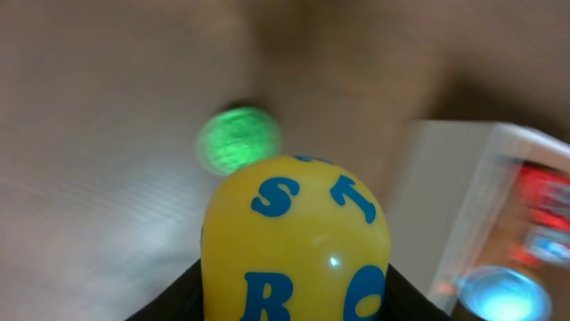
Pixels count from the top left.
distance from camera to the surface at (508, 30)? Depth: 28.8cm.
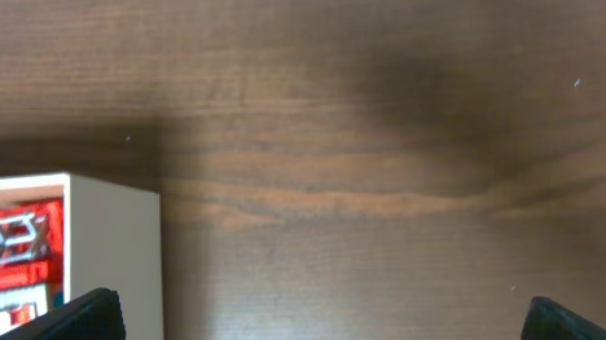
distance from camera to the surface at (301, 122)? Depth: 29.9cm.
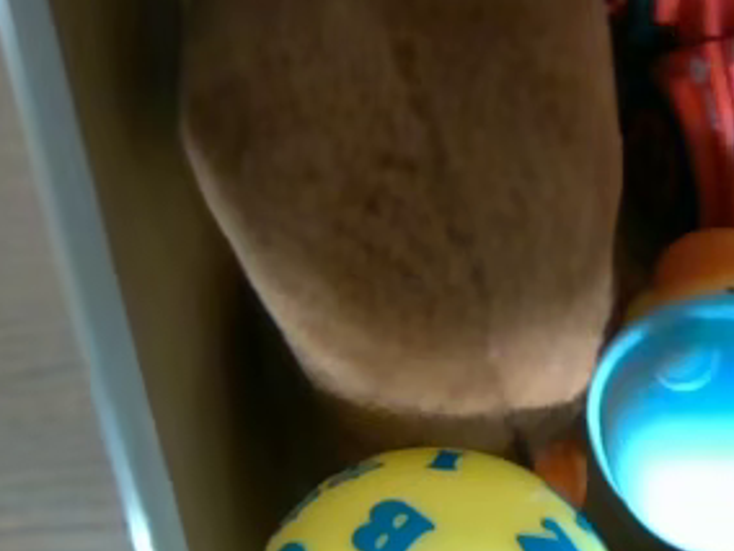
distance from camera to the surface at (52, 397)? Depth: 21.5cm.
